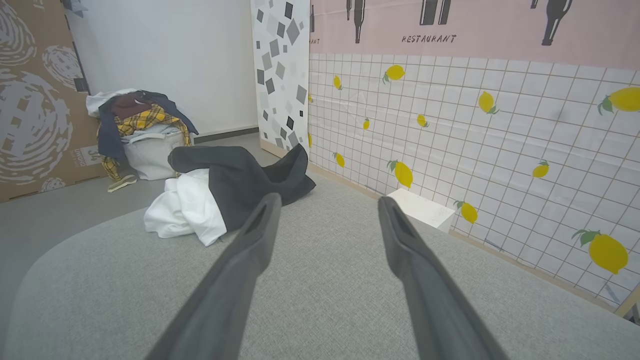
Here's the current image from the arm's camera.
**Question:** Please tell me whether the point at (x=320, y=93) or the lemon-tiled wall @ (x=475, y=140) is farther from the camera. Reply in plain English.
**Answer:** The point at (x=320, y=93) is further.

**Question:** In this image, which is closer: the garment @ (x=219, y=195) or the point at (x=353, y=77)? Reply in plain English.
**Answer:** The garment @ (x=219, y=195).

**Question:** farther from camera: the point at (x=415, y=24) or the point at (x=570, y=45)? Reply in plain English.
**Answer:** I think the point at (x=415, y=24).

**Question:** Relative to the camera, is the point at (x=65, y=133) nearer than the point at (x=456, y=209)? Reply YES or NO.
**Answer:** NO

**Question:** Depth estimate for the point at (x=155, y=157), please. In centimeters, please. Reply in plain English.
**Answer:** Around 124.3cm.

